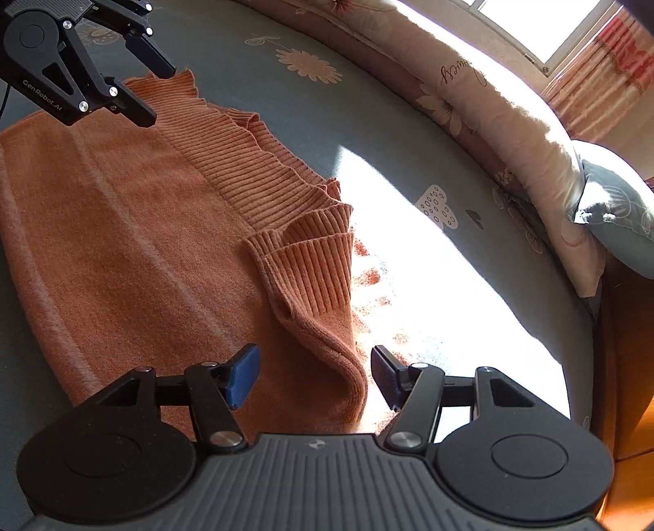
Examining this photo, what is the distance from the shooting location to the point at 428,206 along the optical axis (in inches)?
15.78

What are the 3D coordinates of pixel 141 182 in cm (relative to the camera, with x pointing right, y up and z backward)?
(-15.8, 9.0, -23.6)

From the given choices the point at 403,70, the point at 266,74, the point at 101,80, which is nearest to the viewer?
the point at 101,80

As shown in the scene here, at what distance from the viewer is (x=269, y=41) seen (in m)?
0.513

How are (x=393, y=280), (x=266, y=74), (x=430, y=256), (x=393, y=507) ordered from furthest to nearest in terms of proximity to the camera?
(x=266, y=74) → (x=430, y=256) → (x=393, y=280) → (x=393, y=507)

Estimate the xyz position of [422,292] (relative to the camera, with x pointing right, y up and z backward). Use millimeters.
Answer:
(115, -11, -317)

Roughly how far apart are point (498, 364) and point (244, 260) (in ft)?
1.041

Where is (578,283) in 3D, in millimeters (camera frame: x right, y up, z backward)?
(590, -3, -495)

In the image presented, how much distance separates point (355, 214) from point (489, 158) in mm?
477

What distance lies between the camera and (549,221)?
1.654 feet

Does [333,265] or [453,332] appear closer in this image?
[333,265]

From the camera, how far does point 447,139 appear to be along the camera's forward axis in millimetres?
583

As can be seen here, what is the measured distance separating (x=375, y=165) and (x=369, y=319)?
9.30 inches

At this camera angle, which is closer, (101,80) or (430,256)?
(101,80)

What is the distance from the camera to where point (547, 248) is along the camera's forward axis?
55.4 cm

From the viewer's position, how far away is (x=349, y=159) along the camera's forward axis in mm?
381

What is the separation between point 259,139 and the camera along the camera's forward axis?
1.057 ft

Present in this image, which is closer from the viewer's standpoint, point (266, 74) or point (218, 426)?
point (218, 426)

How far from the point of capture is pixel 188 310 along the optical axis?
20.2 cm

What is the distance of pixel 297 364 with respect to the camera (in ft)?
0.689

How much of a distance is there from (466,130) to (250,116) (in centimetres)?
51.1

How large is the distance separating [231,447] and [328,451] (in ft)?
0.064

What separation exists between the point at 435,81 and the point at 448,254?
0.429 m
